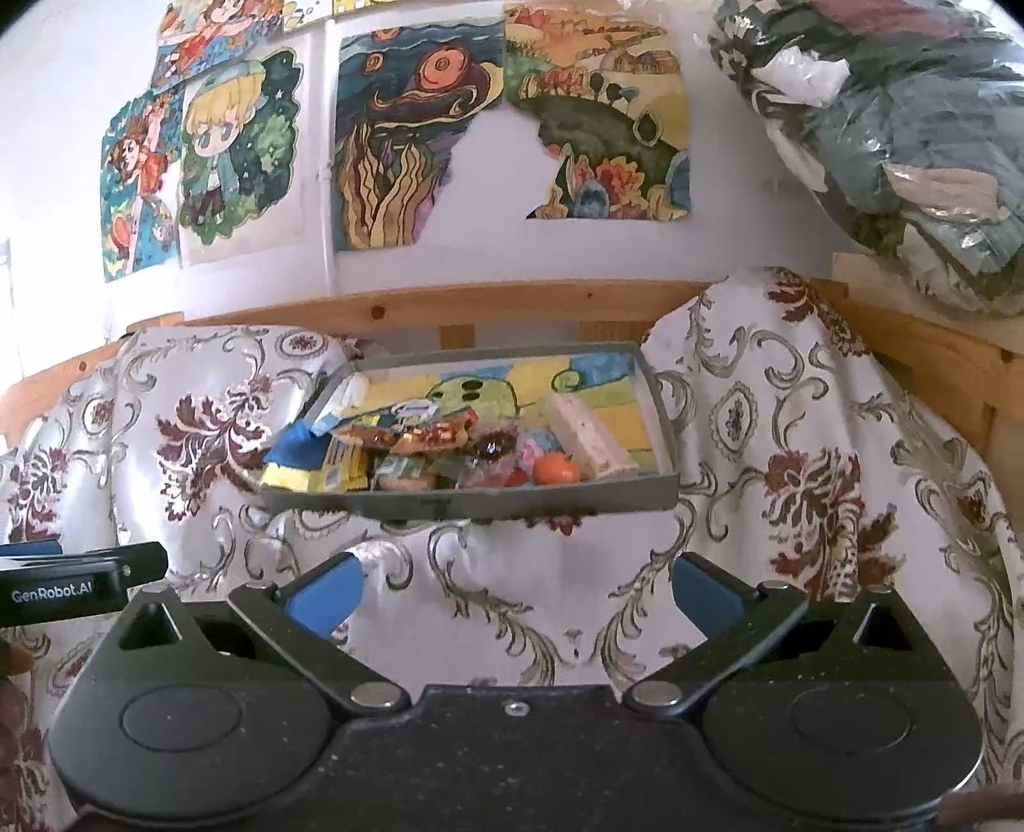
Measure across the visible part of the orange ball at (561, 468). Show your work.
Actual span ≈ 3.3 cm
Opposite edges: (534, 468), (579, 468)
Span in pixels = 579 - 534 = 45 px
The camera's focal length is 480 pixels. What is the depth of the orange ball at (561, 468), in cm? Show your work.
Depth = focal length · actual span / span in pixels = 480 · 3.3 / 45 = 35.2 cm
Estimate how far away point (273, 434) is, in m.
0.447
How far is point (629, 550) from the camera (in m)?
0.334
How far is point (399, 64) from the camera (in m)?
0.529
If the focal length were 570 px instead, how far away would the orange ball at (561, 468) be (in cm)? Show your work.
Depth = focal length · actual span / span in pixels = 570 · 3.3 / 45 = 41.8 cm
